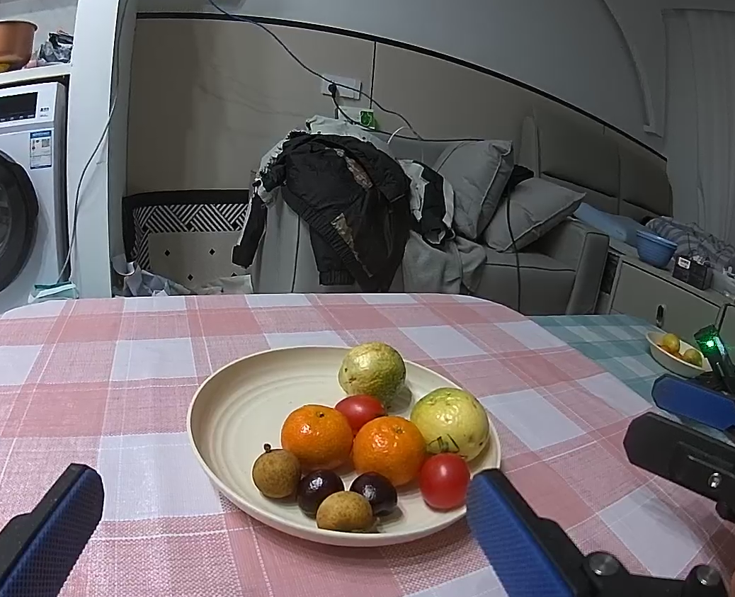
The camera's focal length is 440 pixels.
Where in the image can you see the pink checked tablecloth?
125,394
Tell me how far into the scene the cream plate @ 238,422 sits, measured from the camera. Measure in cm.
approx. 26.8 cm
